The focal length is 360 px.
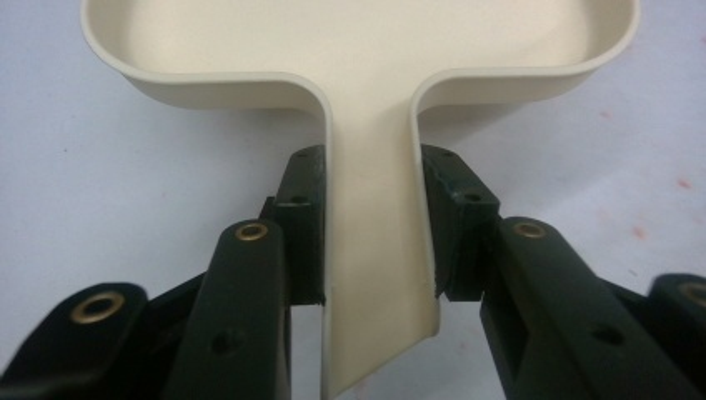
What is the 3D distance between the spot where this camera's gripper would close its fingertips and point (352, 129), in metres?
0.02

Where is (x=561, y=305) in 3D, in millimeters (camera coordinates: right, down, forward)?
(32, 16, 55)

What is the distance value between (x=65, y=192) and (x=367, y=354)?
17.2 cm

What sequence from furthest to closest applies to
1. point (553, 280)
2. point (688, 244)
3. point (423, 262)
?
point (688, 244) > point (423, 262) > point (553, 280)

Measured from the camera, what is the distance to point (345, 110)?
111 millimetres

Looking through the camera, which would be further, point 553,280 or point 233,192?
point 233,192

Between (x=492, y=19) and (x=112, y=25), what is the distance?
124mm

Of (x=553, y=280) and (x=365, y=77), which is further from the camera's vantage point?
(x=365, y=77)

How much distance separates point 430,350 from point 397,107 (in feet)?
0.30

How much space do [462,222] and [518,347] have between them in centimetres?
2.6

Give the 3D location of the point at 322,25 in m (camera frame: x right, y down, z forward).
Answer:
(-0.011, -0.060, 0.124)

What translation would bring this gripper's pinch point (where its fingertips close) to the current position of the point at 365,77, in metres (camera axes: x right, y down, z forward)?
(-0.001, -0.035, 0.008)

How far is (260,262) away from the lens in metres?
0.07

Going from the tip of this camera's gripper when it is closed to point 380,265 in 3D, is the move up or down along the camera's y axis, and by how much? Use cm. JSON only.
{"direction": "down", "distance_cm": 2.2}

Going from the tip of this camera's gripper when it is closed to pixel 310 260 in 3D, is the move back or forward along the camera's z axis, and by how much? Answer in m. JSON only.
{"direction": "back", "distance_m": 0.029}

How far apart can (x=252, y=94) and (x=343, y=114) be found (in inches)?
1.08

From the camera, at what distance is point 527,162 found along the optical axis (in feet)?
0.51

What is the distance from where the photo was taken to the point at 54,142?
18.4 centimetres

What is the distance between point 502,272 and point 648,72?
0.516 feet

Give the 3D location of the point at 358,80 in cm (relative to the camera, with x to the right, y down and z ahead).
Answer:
(0.2, -3.8, 11.6)

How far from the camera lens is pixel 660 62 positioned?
0.537 feet

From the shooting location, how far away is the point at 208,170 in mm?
171

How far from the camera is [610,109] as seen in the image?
0.16 meters

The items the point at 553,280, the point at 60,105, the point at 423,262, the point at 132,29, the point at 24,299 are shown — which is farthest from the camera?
the point at 60,105

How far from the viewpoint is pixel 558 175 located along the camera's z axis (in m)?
0.15

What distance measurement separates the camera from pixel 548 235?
0.07 meters

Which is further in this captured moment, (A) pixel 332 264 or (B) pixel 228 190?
(B) pixel 228 190
